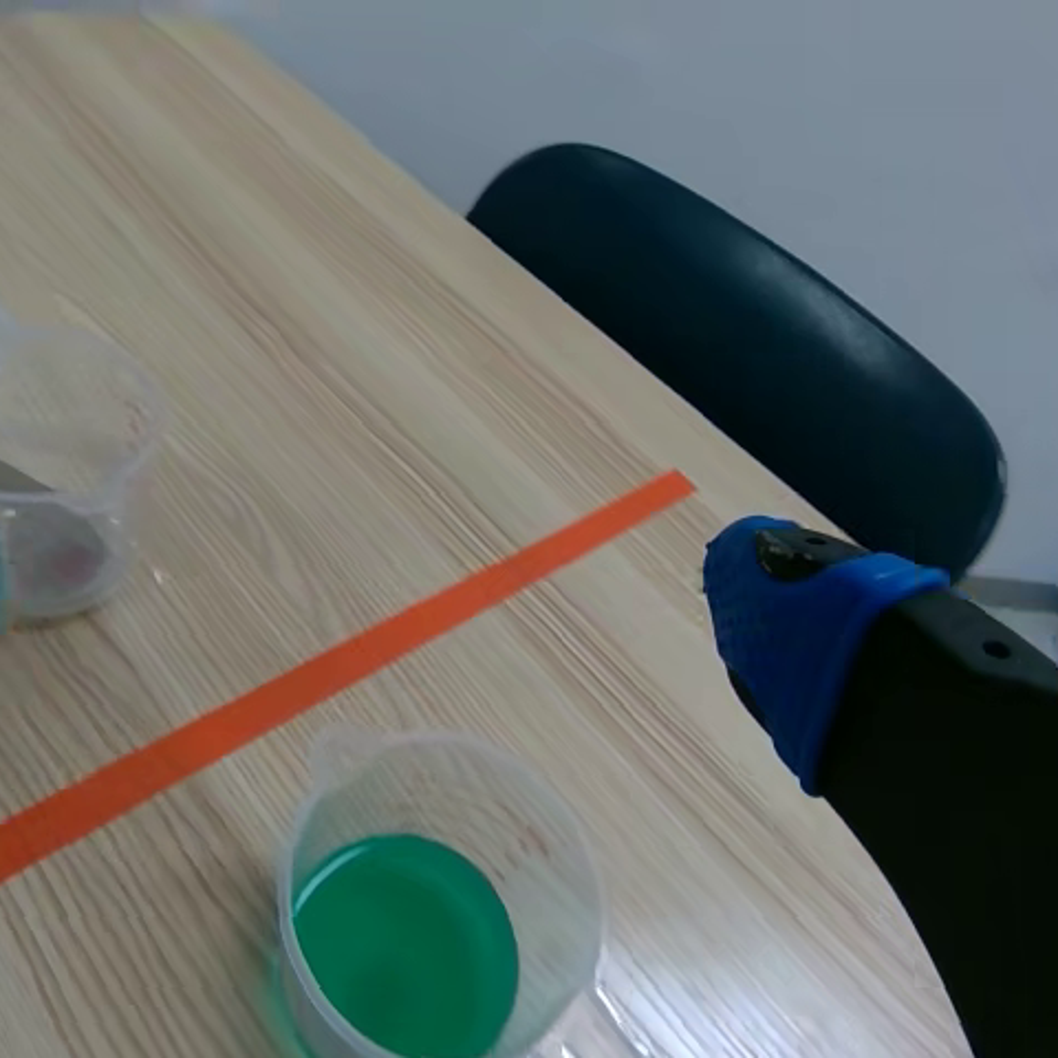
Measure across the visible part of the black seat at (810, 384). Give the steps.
Physical size ≈ 41.0 cm
Opposite edges: (529, 157), (990, 529)
Size in the image = √((990 - 529)² + (529 - 157)²) = 592 px
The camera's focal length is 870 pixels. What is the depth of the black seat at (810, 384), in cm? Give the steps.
Distance from the camera = focal length · physical size / size in the image = 870 · 41.0 / 592 = 60.3 cm
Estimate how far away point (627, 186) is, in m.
0.631
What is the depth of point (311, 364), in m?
0.506
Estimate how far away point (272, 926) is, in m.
0.298
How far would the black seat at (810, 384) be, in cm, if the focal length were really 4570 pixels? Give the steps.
Distance from the camera = focal length · physical size / size in the image = 4570 · 41.0 / 592 = 316.5 cm
